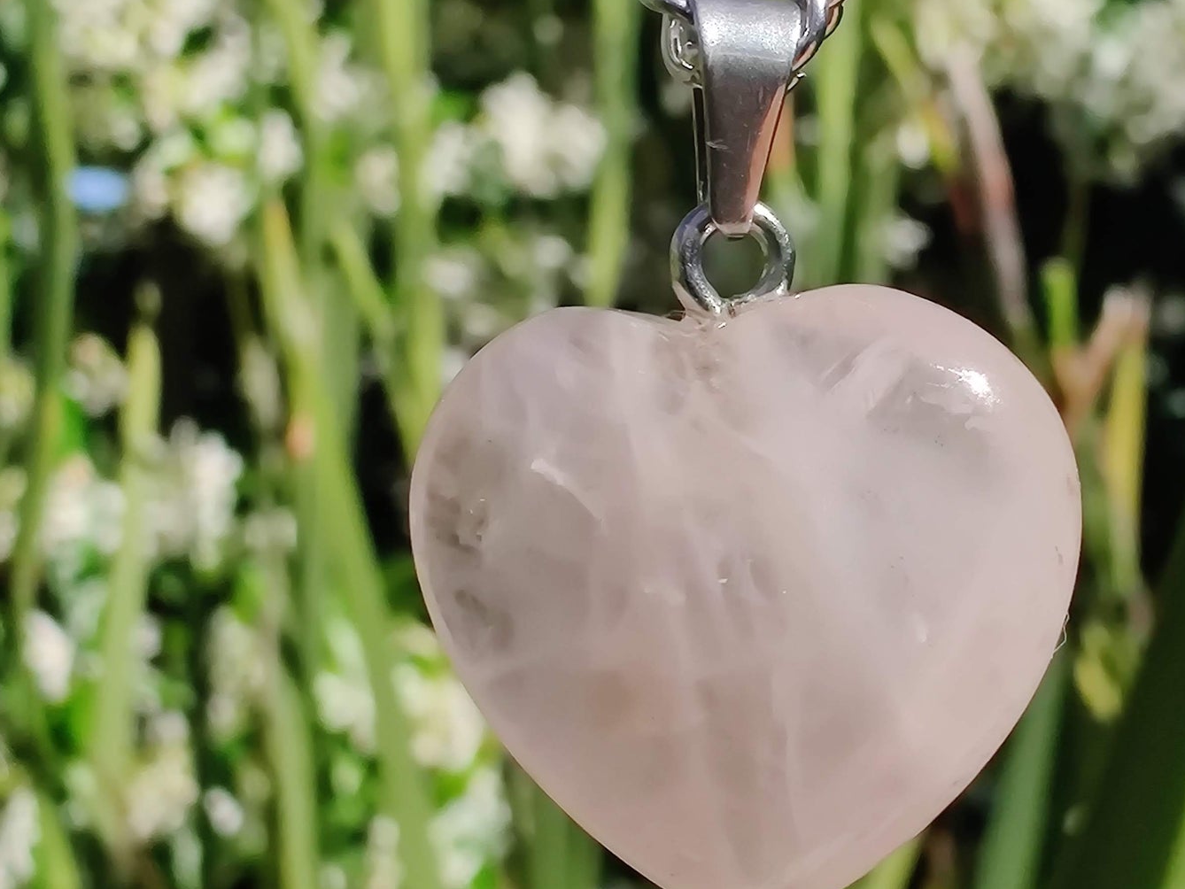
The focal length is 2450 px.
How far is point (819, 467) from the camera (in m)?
0.090
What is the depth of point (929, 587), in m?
0.090
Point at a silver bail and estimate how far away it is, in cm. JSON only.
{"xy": [739, 98], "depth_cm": 9.4}
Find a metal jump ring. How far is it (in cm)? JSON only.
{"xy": [697, 271], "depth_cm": 9.6}
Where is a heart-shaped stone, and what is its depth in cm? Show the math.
Pixel: (747, 577)
Edge pixels: (416, 562), (1067, 583)
Size in pixels = sqrt((1067 - 416)**2 + (583 - 562)**2) = 651 px
Actual size ~ 2.4 cm
Depth = focal length * actual size / size in pixels = 2450 * 2.4 / 651 = 9.0 cm
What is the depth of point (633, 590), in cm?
8.9
